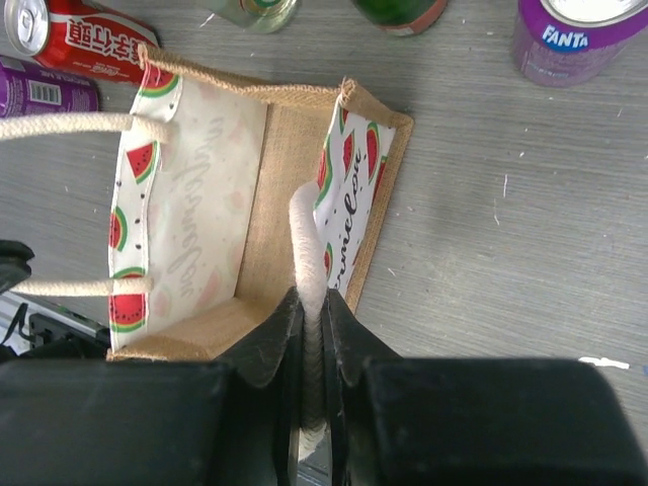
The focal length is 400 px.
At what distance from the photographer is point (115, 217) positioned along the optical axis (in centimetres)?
26.5

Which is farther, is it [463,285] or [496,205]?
[463,285]

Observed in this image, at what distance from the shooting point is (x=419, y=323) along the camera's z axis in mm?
346

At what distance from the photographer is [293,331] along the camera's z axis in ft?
0.324

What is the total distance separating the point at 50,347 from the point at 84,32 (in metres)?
0.387

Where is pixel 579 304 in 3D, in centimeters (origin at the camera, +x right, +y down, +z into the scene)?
(19.4, 4.2, 29.3)

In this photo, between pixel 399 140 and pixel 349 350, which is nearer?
pixel 349 350

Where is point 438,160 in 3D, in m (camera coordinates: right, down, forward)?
(0.096, -0.069, 0.316)

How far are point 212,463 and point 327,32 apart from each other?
1.180 feet

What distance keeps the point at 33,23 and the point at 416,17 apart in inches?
11.73

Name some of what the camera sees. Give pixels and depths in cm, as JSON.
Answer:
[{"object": "red can", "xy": [86, 41], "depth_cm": 33.1}, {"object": "purple Fanta can", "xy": [582, 34], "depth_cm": 18.1}]

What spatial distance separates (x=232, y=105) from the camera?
1.018ft

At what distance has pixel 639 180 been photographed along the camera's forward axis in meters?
0.266

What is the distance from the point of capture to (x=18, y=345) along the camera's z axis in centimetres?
60.6

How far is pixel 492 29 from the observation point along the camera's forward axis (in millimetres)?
286

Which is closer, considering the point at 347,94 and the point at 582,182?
the point at 347,94

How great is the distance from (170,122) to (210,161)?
57 mm

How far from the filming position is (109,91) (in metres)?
0.445
